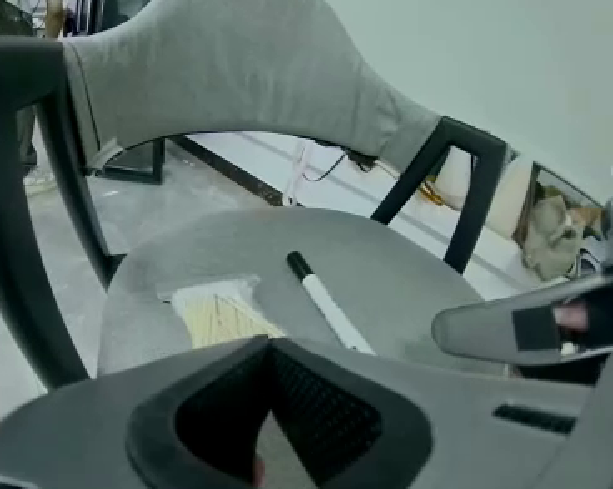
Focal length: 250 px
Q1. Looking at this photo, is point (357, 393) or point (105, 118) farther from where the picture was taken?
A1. point (105, 118)

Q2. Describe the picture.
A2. A gripper is held over a grey chair, with a marker and a clear packet of thin sticks lying on the seat.

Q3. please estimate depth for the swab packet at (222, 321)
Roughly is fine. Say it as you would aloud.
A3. six inches

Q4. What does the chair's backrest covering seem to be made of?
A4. It seems to be covered in grey fabric or soft leather-like material.

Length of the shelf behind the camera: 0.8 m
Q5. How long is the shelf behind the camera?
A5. 0.8 m

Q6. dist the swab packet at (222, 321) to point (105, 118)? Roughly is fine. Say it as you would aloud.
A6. eight inches

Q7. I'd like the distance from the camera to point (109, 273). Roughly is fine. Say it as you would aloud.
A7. nine inches

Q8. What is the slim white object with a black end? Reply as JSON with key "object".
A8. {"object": "marker pen"}

